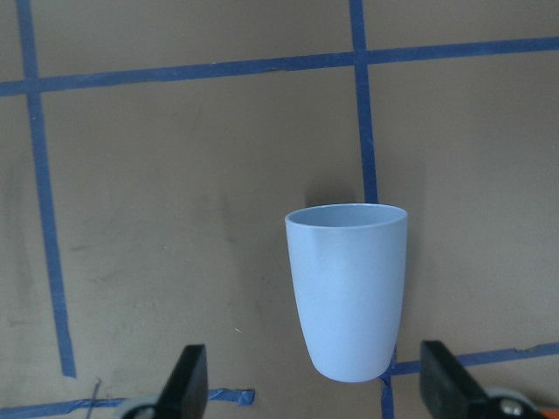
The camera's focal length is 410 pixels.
In this image, the cup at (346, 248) sits on the gripper's right.
In the gripper's camera frame, the direction toward the cup is up.
The along-axis distance from the fingertips to the cup works out to 8 centimeters.
